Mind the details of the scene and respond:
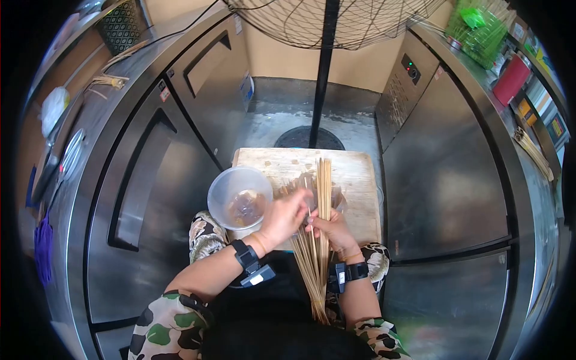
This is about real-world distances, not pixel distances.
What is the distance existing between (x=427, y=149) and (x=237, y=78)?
0.836 m

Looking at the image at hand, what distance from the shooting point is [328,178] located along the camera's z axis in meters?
0.415

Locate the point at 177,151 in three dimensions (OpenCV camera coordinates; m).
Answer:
(-0.318, -0.089, 0.417)

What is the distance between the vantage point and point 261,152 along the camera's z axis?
0.630m

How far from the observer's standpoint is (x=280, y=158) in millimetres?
620

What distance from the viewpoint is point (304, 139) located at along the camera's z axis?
3.464 ft

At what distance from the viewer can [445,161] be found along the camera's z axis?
1.461 feet

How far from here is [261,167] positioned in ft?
1.980

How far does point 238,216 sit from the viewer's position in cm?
52.4

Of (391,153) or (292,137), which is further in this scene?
(292,137)

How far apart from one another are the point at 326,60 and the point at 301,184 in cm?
39.8

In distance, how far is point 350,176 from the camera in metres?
0.601

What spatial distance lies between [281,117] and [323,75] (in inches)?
26.54

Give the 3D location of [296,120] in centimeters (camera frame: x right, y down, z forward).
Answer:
(0.6, -41.9, 116.7)

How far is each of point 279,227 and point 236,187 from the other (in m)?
0.257

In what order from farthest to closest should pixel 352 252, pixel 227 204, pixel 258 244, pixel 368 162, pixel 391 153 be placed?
pixel 391 153, pixel 368 162, pixel 227 204, pixel 352 252, pixel 258 244

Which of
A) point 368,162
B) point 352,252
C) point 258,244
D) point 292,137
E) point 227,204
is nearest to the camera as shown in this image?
point 258,244

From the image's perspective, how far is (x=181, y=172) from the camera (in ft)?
1.515

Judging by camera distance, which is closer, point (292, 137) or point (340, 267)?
point (340, 267)

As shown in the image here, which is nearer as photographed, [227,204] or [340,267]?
[340,267]

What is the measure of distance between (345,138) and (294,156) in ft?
2.138

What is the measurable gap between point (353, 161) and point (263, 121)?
76.4cm

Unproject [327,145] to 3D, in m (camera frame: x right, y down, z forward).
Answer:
(0.180, -0.224, 1.038)
